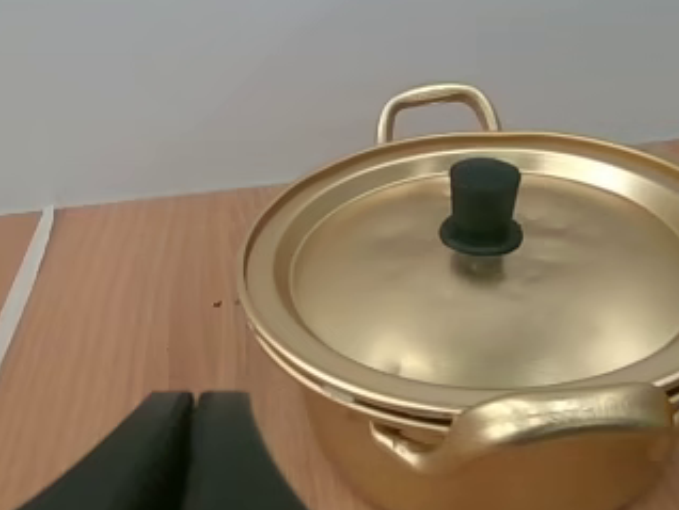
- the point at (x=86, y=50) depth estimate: 441 mm
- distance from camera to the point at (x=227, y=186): 493 mm
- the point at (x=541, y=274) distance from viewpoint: 267 mm
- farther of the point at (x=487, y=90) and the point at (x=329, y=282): the point at (x=487, y=90)
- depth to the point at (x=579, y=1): 450 mm
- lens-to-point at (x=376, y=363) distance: 248 mm
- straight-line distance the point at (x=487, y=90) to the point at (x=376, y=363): 268 mm
